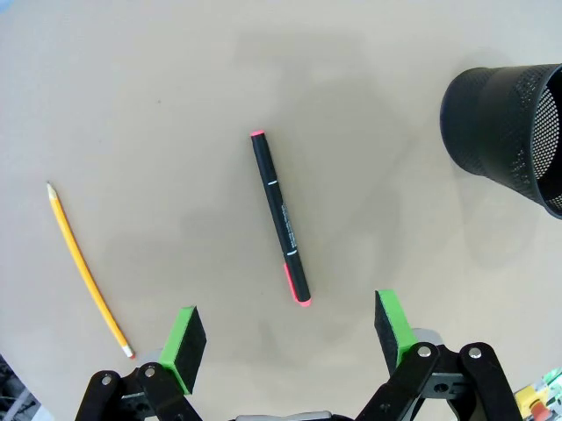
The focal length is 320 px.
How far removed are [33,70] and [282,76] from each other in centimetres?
20.8

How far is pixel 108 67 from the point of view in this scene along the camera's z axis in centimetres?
18.8

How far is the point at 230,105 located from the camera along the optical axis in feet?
0.653

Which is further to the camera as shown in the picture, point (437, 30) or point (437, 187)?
point (437, 187)

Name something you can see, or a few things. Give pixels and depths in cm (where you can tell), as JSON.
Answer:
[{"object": "yellow pencil", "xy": [86, 271], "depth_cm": 24.1}, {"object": "black mesh pen holder", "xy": [514, 132]}]

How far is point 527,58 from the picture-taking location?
0.577 ft

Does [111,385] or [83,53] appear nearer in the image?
[111,385]

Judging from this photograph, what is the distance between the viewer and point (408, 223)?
0.226 meters

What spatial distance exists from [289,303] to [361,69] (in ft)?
0.602

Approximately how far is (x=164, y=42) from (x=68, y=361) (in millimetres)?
357

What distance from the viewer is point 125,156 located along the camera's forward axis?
211 mm

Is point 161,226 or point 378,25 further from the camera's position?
point 161,226

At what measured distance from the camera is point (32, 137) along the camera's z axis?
20.4cm

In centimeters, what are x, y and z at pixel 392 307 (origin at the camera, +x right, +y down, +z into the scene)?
(4.7, 3.9, 12.9)

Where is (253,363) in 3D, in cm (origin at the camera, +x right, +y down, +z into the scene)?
(-2.8, 13.7, 27.6)

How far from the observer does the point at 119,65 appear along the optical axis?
0.615 ft

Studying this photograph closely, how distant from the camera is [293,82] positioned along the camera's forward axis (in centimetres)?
19.3

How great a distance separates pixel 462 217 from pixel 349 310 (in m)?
0.118
